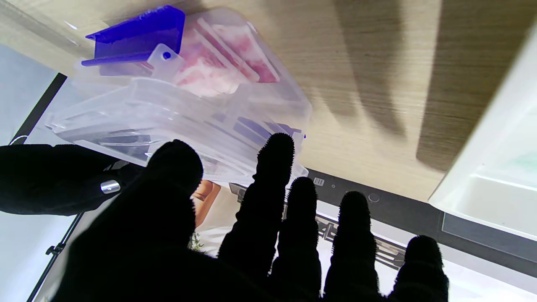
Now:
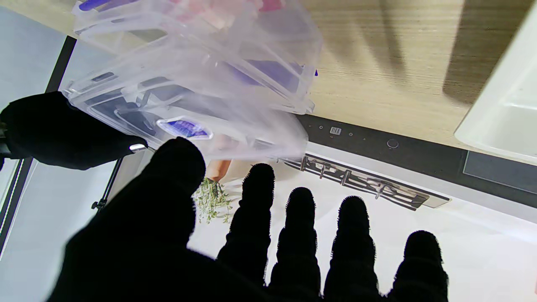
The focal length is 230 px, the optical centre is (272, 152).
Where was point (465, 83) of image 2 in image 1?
[435, 154]
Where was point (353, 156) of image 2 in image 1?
[336, 208]
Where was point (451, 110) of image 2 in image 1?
[426, 174]
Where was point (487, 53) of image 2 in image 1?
[451, 133]
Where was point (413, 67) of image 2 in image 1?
[389, 137]
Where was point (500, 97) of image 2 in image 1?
[464, 178]
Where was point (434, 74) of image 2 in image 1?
[407, 144]
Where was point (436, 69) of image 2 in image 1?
[408, 141]
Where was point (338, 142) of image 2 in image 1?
[322, 193]
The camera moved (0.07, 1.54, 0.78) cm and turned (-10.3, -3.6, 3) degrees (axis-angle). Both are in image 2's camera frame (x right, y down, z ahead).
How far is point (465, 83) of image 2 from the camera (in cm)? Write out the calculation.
Match in image 1: (435, 154)
Lens distortion: small
With the camera's turn undone = (435, 154) rotated by (10.3, 3.6, -3) degrees = (460, 102)
Parallax in y = 102 - 83 = 19 px
Pixels from centre = 102 - 152 = -50 px
Depth = (focal length * move down - pixels from centre * move ahead) / parallax = (230 * 1.54 - (-50) * 0.78) / 19 = (354.2 - (-39)) / 19 = 393.2 / 19 = 20.7 cm
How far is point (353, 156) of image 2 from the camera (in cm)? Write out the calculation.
Match in image 1: (336, 208)
Lens distortion: small
With the camera's turn undone = (336, 208) rotated by (10.3, 3.6, -3) degrees = (352, 163)
Parallax in y = 163 - 156 = 7 px, too small to triangulate
Depth by eye: about 52.5 cm
